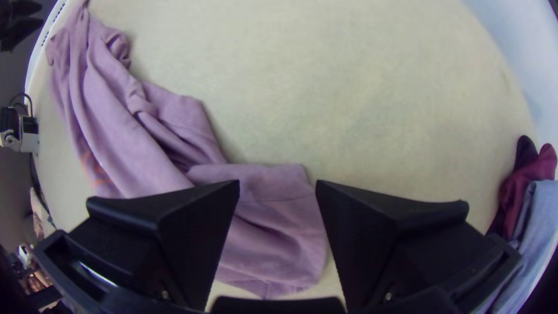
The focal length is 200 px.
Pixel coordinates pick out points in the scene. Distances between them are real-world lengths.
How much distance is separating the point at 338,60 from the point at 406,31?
0.08 metres

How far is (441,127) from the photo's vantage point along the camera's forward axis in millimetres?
131

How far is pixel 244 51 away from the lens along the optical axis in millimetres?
148

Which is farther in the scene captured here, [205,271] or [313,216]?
[313,216]

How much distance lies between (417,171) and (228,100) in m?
0.16

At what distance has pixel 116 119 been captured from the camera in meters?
0.12

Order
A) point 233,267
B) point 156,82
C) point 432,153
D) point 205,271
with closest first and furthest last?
point 205,271, point 233,267, point 432,153, point 156,82

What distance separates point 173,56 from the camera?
154mm

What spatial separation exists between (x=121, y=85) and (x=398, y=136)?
0.785ft

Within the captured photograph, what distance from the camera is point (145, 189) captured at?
10.5 cm

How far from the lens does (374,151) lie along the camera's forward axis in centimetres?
13.6

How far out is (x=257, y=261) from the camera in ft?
0.37

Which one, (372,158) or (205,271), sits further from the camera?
(372,158)

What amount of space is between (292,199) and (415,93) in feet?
0.42

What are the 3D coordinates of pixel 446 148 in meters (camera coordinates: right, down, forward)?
(0.147, 0.014, 0.130)

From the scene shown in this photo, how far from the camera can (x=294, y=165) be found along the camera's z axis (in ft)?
0.44

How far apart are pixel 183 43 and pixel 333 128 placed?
15.0 cm

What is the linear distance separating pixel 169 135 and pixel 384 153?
15.6 cm

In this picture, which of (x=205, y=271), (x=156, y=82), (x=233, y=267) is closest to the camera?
(x=205, y=271)

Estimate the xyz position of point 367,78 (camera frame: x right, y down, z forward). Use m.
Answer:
(0.067, -0.042, 0.139)

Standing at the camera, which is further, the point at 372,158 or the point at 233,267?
the point at 372,158

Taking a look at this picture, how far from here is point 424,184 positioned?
131mm

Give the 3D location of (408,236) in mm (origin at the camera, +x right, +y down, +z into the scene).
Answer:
(34, 27, 39)
